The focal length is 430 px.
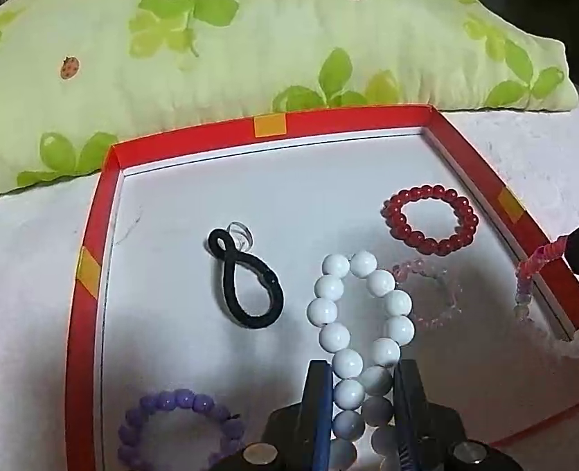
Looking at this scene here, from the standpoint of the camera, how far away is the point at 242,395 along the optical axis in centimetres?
18.9

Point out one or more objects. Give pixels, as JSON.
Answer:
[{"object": "white round-bead bracelet", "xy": [361, 316]}, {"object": "clear-and-pink bead bracelet", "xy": [558, 303]}]

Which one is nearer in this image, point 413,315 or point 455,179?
point 413,315

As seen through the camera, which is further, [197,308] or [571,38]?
[571,38]

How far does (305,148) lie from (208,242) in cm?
12.3

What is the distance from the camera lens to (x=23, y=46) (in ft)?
0.97

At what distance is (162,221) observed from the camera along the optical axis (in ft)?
0.91

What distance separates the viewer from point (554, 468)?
0.496 ft

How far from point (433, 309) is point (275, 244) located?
10.1 cm

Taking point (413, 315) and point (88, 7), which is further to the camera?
point (88, 7)

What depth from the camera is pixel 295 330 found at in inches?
8.45

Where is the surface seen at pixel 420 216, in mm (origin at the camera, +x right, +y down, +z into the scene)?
(87, -13, 273)

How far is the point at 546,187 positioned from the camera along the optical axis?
0.31 m

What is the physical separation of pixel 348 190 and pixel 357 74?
122 millimetres

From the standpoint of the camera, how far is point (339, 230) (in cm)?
26.5

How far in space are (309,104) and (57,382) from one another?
0.912 feet

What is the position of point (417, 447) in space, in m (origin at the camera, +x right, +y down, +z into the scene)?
(0.026, 0.045, 0.078)

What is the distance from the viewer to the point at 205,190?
29.7cm
